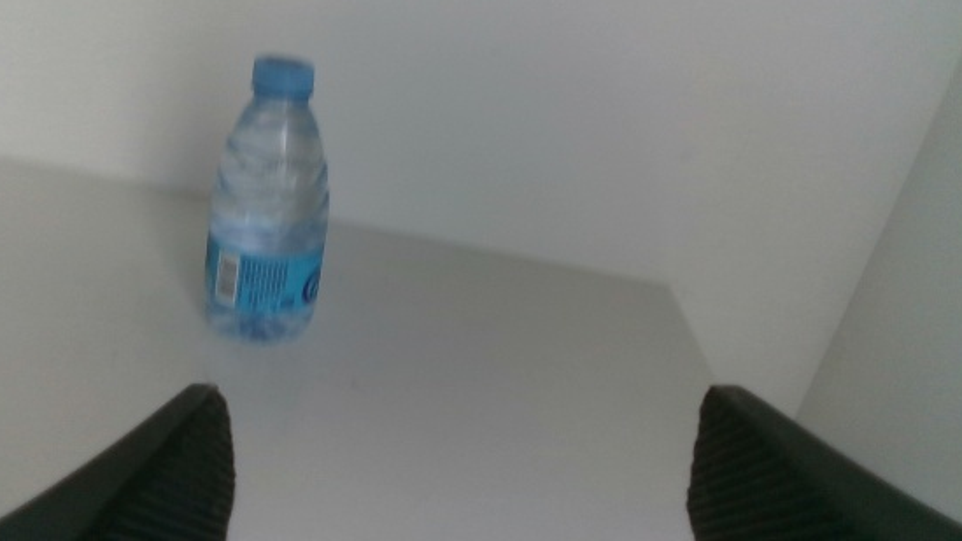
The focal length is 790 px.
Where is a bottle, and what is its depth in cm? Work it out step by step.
Location: (268, 226)
Opposite edges: (258, 342), (282, 58)
Size in the image = √((282 − 258)² + (342 − 58)²) = 285 px
Actual size ≈ 16.3 cm
Depth = focal length × actual size / size in the image = 790 × 16.3 / 285 = 45.2 cm
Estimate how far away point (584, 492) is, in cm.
40.5
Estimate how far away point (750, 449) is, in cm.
9.9
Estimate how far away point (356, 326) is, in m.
0.511
